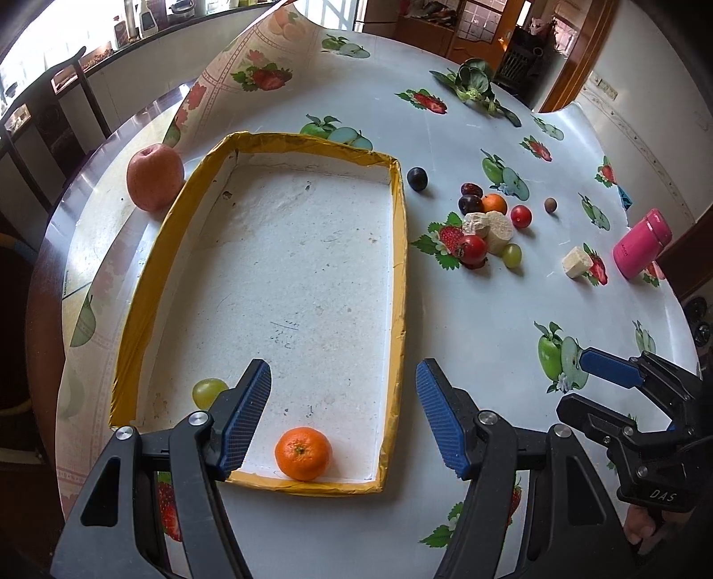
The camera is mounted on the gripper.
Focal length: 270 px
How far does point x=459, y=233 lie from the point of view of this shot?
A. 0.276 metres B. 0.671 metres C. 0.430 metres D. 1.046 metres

A.

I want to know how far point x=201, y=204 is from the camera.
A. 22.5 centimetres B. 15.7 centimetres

A.

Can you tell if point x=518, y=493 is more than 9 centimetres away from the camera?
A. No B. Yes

B.

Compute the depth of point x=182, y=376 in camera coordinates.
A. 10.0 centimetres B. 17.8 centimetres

B.

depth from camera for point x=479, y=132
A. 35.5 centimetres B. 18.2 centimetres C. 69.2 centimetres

A.

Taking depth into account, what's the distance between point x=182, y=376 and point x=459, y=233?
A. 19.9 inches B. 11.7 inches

B.

